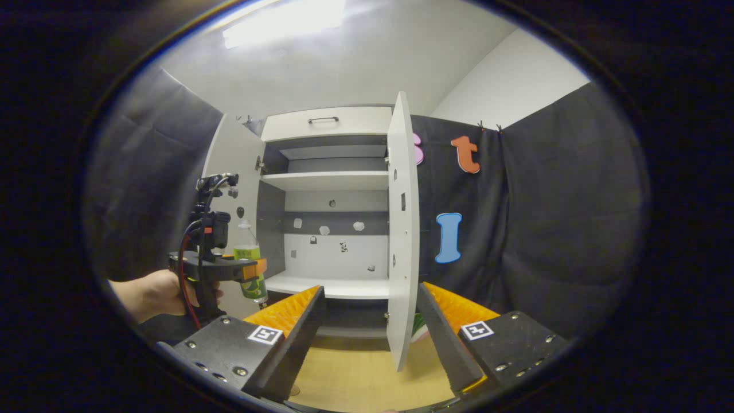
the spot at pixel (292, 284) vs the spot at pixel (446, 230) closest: The spot at pixel (292, 284).
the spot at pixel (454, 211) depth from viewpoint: 939 millimeters.
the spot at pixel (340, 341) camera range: 585 millimeters.
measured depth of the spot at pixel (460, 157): 966 millimeters.
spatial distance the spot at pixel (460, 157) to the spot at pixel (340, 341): 1256 millimeters.
